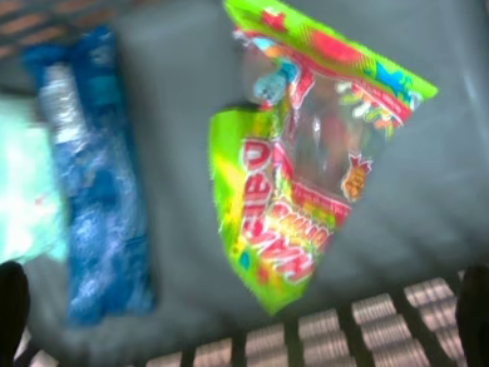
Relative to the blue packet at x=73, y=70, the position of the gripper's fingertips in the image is lower.
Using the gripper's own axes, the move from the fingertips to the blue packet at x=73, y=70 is 10.4 centimeters left, 0.1 centimeters up and 17.8 centimeters forward.
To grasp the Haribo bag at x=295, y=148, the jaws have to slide right.
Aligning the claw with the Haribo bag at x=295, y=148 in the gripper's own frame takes 3.3 centimeters right and 3.6 centimeters down.
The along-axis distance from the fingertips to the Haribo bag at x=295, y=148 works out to 14.3 centimeters.
